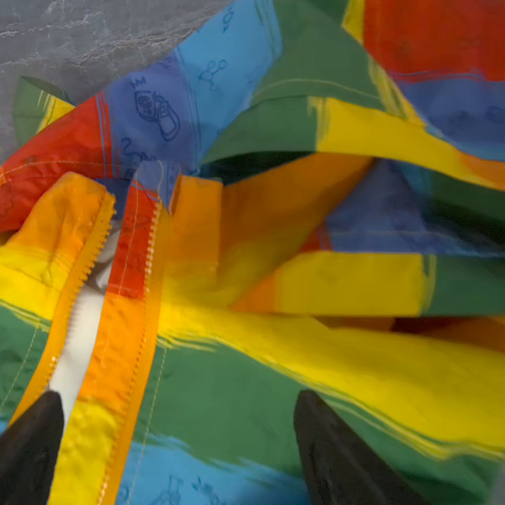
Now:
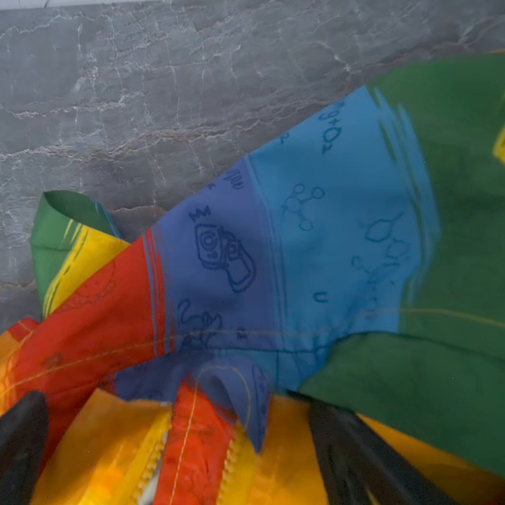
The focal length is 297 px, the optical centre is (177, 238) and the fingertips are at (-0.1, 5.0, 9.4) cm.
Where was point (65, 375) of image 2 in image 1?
[38, 170]
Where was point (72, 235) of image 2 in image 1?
[43, 104]
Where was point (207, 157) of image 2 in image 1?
[152, 58]
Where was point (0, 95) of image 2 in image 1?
out of view
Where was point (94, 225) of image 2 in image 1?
[60, 97]
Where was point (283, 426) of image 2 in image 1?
[182, 193]
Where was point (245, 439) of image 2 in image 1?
[163, 207]
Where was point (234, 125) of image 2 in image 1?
[173, 34]
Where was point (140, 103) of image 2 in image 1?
[100, 20]
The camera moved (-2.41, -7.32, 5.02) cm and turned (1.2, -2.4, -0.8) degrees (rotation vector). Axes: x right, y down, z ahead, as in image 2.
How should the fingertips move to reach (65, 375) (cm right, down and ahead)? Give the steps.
Match in image 1: (38, 170)
Lens distortion: small
With the camera's turn undone = (38, 170) rotated by (-1.2, 2.4, 0.8) degrees = (54, 176)
Parallax in y = 176 - 375 = -199 px
Pixels from centre = 176 - 238 = -62 px
Depth = (focal length * move down - pixels from centre * move ahead) / parallax = (297 * (-7.32) - (-62) * 5.02) / (-199) = (-2174.04 - (-311.24)) / (-199) = -1862.8 / (-199) = 9.4 cm
Right of the camera ≈ -3.5 cm
Down from the camera ≈ 4.0 cm
Offset = (right, down, depth) - fingertips = (-3.5, 4.0, 9.4) - (-0.1, 5.0, 9.4) = (-3.4, -1.0, 0.0) cm
Between the fingers? maybe
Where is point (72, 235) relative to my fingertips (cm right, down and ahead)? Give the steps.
Match in image 1: (43, 104)
Lens distortion: small, but non-square pixels can throw off triangulation
Depth ≈ 13.8 cm
Right of the camera = (x - centre x) * depth / focal length = (72 - 177) * 13.8 / 297 = -4.9 cm
Down from the camera = (y - centre y) * depth / focal length = (235 - 238) * 13.8 / 297 = -0.1 cm
Offset = (right, down, depth) - fingertips = (-4.9, -0.1, 13.8) - (-0.1, 5.0, 9.4) = (-4.8, -5.1, 4.4) cm
Between the fingers? no
